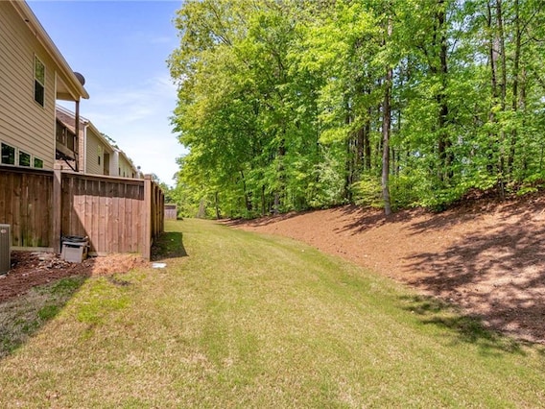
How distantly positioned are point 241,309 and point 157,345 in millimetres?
1475

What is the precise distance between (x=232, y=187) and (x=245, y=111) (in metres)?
6.41

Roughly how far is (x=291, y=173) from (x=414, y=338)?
43.7 feet

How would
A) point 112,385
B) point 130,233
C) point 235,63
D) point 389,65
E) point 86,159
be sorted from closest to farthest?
1. point 112,385
2. point 130,233
3. point 389,65
4. point 86,159
5. point 235,63

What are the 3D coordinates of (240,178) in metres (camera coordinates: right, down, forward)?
(-2.57, -2.09, 24.90)

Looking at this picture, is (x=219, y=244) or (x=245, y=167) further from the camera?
(x=245, y=167)

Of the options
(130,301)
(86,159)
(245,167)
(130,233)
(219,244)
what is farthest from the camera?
(245,167)

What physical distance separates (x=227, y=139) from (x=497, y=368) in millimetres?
19198

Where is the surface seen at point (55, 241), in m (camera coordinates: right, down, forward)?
(-3.93, 0.67, 5.55)

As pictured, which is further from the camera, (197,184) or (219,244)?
(197,184)

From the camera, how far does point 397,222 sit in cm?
1146

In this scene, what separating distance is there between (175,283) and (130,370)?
224 cm

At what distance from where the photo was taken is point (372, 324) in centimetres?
474

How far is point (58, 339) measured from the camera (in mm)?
3215

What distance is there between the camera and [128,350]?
3.25 m

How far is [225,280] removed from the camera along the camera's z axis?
19.0ft

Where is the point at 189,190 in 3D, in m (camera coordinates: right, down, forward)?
(-10.10, -1.69, 37.87)

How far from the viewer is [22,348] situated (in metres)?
2.99

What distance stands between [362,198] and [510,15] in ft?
25.8

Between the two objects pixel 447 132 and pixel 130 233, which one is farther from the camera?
pixel 447 132

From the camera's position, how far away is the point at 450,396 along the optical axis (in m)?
3.24

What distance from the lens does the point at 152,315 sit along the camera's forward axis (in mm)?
4022

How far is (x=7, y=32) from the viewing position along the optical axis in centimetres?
673
